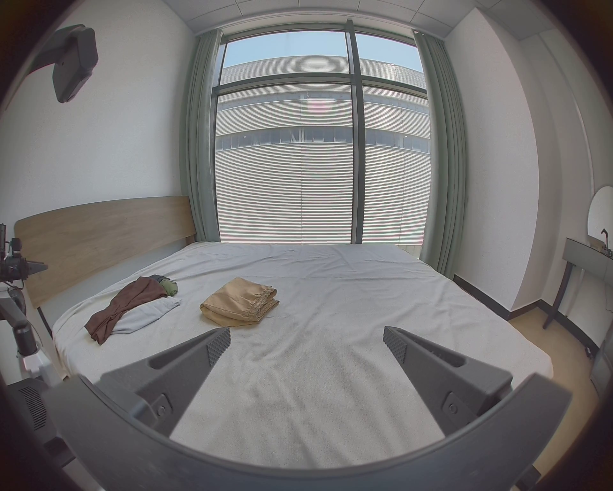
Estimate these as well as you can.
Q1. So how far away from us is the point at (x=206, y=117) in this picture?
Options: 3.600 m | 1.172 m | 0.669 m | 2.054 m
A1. 1.172 m

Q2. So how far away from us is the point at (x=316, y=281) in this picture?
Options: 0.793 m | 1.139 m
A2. 0.793 m

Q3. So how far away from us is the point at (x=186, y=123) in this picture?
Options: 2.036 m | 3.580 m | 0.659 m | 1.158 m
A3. 1.158 m

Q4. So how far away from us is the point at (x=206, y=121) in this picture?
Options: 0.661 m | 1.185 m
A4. 1.185 m

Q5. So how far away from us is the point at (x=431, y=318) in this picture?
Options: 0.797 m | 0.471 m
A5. 0.471 m

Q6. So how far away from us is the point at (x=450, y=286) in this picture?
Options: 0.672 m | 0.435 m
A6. 0.672 m

